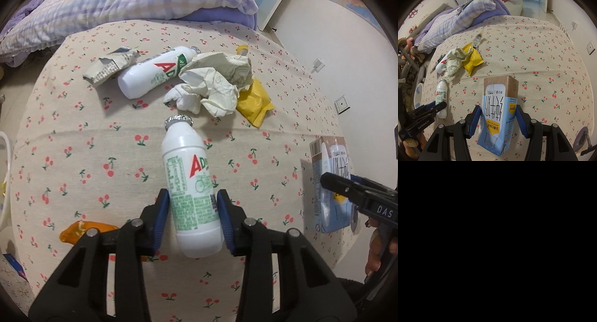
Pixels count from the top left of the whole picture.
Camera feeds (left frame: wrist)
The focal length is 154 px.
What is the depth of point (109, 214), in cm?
11.3
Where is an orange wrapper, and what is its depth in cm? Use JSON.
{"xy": [74, 232], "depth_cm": 8.5}
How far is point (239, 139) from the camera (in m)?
0.169
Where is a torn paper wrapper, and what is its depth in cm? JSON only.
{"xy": [109, 67], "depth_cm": 12.3}
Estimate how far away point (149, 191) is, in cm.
12.9
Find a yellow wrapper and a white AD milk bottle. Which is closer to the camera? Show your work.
Yellow wrapper: at (254, 99), depth ≈ 17.7 cm
White AD milk bottle: at (191, 183), depth ≈ 10.4 cm
Depths: 10.4 < 17.7
Answer: white AD milk bottle
